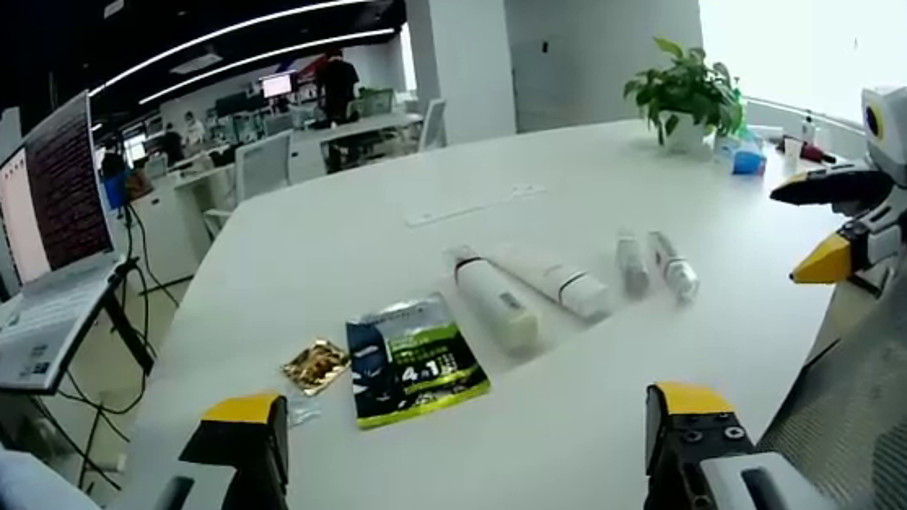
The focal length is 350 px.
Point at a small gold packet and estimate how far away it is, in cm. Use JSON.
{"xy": [321, 364], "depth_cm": 31.4}
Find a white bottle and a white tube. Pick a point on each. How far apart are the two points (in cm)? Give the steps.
White bottle: pixel (484, 287), depth ≈ 35.0 cm
White tube: pixel (560, 282), depth ≈ 35.8 cm
Gap across the image ≈ 8.3 cm
Depth gap = 35.8 - 35.0 = 0.8 cm
Distance = sqrt(gap across the image^2 + depth gap^2) = sqrt(8.3^2 + 0.8^2) = 8.3 cm
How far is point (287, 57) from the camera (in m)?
5.01
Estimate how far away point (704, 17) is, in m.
1.70
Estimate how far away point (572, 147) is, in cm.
103.5
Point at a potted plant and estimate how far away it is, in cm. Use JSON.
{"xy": [691, 100], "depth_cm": 78.1}
